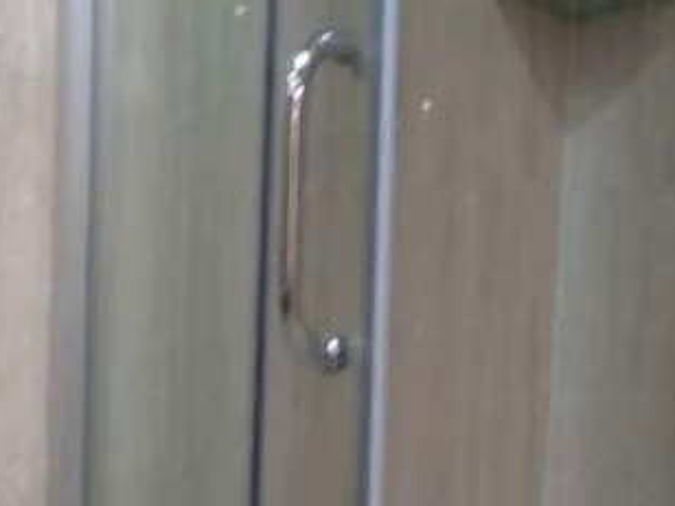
Which has the larger distance to the camera, the surface at [104, 281] or the surface at [321, 215]? Format: JSON
=> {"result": "surface at [321, 215]"}
camera to the surface at [669, 329] distance pls
Measure in inches. Format: JSON
=> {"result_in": 42.2}
distance from camera to the surface at [562, 86] in inches? Format: JSON
=> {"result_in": 47.0}
what depth is the surface at [647, 426] at
Measure in inches. Format: JSON
=> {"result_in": 42.9}
